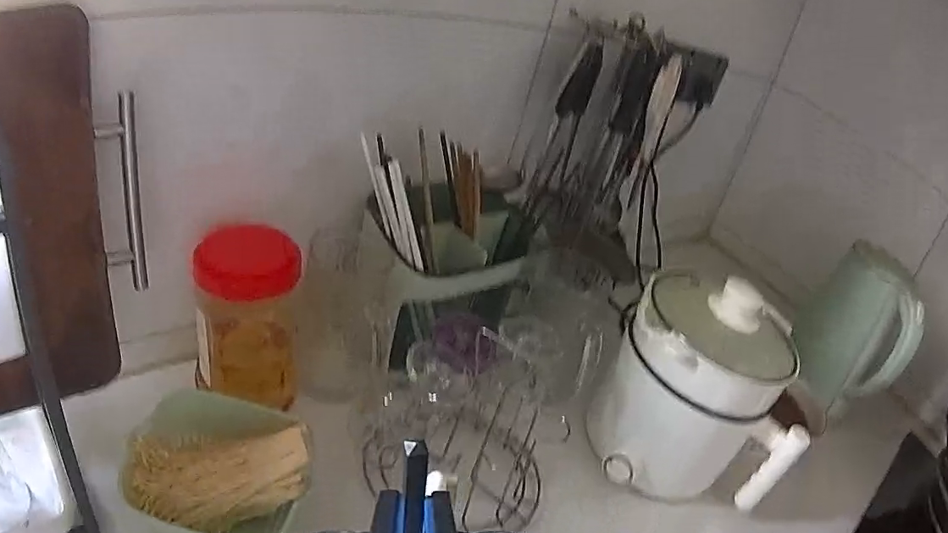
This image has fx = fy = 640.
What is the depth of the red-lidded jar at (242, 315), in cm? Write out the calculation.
Actual size ≈ 8.1 cm
Opposite edges: (197, 314), (294, 318)
Size in the image = √((294 − 197)² + (318 − 314)²) = 97 px
Distance = focal length × actual size / size in the image = 640 × 8.1 / 97 = 53.4 cm
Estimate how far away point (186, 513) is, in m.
0.437
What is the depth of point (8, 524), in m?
0.415
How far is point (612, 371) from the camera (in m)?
0.611
